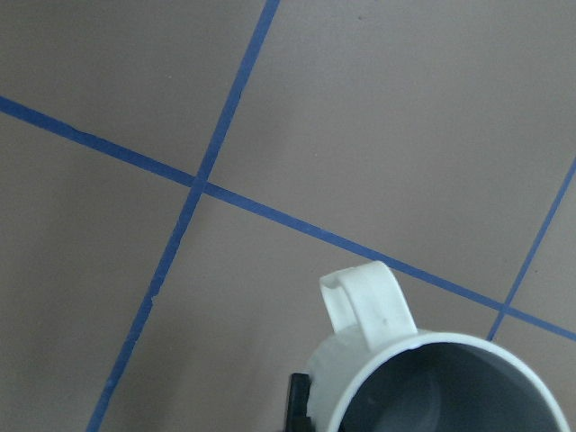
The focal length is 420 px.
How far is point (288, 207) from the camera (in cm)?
37.5
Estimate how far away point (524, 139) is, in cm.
45.3
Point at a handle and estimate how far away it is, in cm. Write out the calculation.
Pixel: (363, 296)
Edge pixels: (351, 268), (381, 343)
Span in pixels = √((381 − 351)² + (343 − 268)²) = 81 px
Physical span ≈ 3.1 cm
Distance from the camera = focal length × physical span ÷ span in pixels = 420 × 3.1 ÷ 81 = 16.1 cm
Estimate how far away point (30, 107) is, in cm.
29.1
